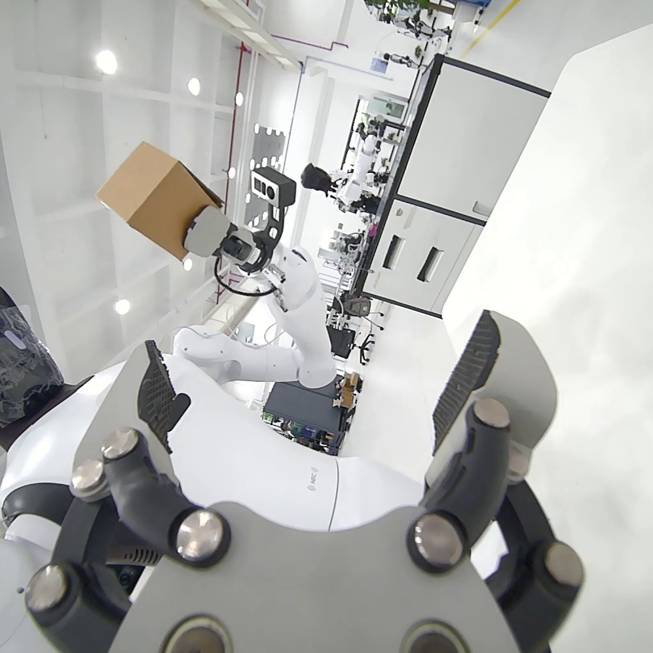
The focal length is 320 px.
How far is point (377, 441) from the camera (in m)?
3.505
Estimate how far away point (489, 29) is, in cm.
323.2
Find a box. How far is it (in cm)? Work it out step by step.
Position in the image: (153, 191)
Edge pixels: (119, 167), (191, 221)
Size in pixels = sqrt((191 - 119)^2 + (221 - 167)^2) = 90 px
True size ≈ 9.1 cm
Distance = focal length * true size / size in pixels = 320 * 9.1 / 90 = 32.4 cm
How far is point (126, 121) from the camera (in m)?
3.846
